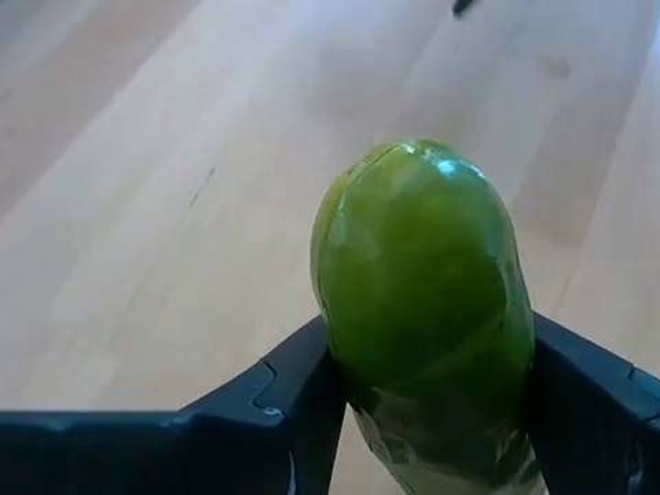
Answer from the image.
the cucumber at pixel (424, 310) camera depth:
3 inches
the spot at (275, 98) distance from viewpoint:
11 inches
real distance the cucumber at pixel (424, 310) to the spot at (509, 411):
1 inch
